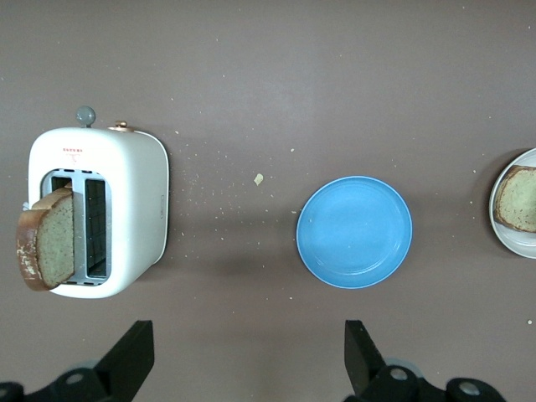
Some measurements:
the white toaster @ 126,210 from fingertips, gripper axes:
left by 17.2 cm; up by 3.3 cm; forward by 24.6 cm
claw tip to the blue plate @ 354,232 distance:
43.6 cm
